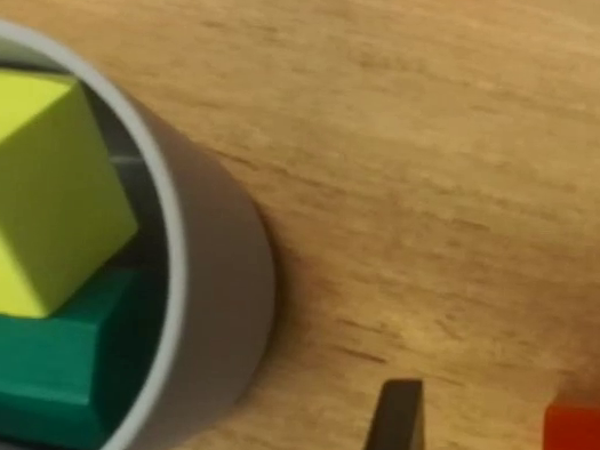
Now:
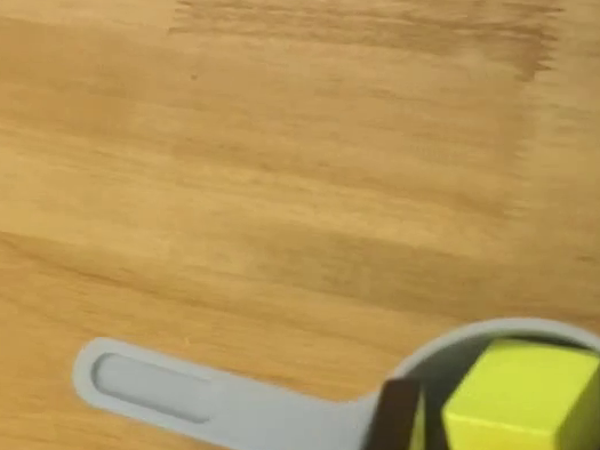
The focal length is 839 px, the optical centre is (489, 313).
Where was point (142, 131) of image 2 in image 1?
out of view
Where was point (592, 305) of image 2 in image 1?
[214, 88]
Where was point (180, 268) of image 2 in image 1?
out of view
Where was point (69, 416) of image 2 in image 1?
out of view
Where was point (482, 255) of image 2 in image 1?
[84, 7]
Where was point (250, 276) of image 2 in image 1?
out of view
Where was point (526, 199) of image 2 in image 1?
out of view
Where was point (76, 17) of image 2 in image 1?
out of view
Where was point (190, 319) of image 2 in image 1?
out of view
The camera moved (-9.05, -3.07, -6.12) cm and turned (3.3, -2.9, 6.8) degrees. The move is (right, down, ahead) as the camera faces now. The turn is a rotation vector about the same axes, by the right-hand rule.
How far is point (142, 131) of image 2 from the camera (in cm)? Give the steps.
In image 1: out of view, so can't triangulate
Depth by eye ≈ 29.3 cm
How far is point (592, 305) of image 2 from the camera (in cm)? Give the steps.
In image 1: (214, 88)
Lens distortion: small
With the camera's turn undone = (214, 88) rotated by (-3.3, 2.9, -6.8) degrees = (242, 173)
Disparity in x = 242 - 592 = -350 px
Pixels from centre = 242 - 489 = -247 px
Depth = (focal length * move right - pixels from centre * move ahead) / disparity = (839 * (-9.05) - (-247) * (-6.12)) / (-350) = (-7592.95 - 1511.64) / (-350) = -9104.59 / (-350) = 26.0 cm
